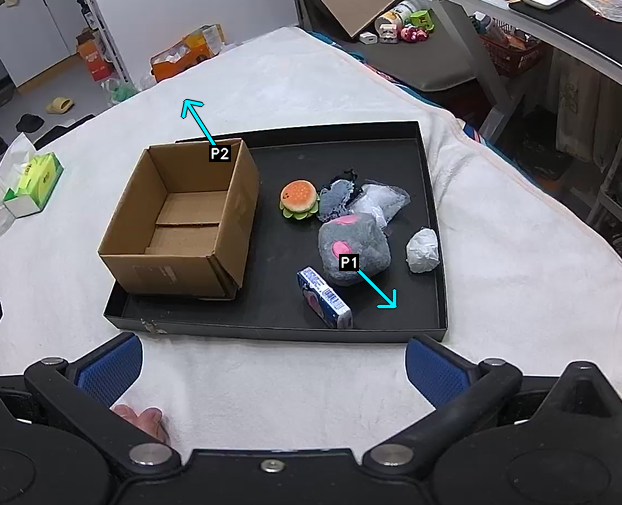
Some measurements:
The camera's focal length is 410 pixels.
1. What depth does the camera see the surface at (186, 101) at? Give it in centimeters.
Roughly 83.4 cm.
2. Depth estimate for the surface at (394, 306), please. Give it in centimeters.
Looks like 46.5 cm.
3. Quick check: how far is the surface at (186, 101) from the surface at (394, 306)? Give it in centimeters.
Just about 65.5 cm.
